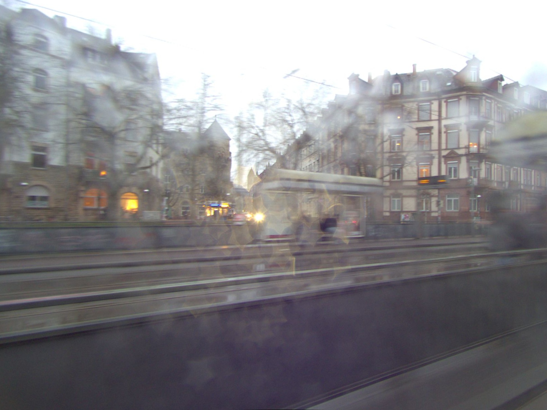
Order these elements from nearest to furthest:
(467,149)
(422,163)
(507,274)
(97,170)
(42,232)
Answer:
1. (507,274)
2. (42,232)
3. (97,170)
4. (467,149)
5. (422,163)

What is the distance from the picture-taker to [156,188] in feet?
139

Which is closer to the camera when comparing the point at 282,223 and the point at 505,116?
the point at 505,116

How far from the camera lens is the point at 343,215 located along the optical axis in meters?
15.0

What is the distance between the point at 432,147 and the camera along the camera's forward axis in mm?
41085

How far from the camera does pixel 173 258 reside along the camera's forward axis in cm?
942

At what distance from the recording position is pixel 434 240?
1550cm

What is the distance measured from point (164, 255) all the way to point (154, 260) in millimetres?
350

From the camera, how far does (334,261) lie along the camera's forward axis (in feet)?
45.3

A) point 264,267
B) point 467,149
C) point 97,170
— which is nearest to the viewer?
point 264,267

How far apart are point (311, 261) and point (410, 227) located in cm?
735

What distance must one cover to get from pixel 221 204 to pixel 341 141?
67.7ft

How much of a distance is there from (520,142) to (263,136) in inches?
999

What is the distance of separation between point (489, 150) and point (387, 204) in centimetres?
3876

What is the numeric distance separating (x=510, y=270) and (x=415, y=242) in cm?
1153

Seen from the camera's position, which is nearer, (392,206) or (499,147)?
(499,147)

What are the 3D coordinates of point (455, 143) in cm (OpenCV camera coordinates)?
(2183, -708, 3970)

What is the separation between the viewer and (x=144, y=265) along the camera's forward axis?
873 cm

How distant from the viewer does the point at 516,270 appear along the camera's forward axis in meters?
3.80

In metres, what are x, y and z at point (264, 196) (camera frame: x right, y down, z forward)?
(-0.35, -0.29, 12.94)

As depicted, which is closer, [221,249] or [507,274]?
[507,274]

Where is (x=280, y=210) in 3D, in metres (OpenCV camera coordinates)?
(0.30, 0.22, 13.34)

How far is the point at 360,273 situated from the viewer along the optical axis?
15.3 metres
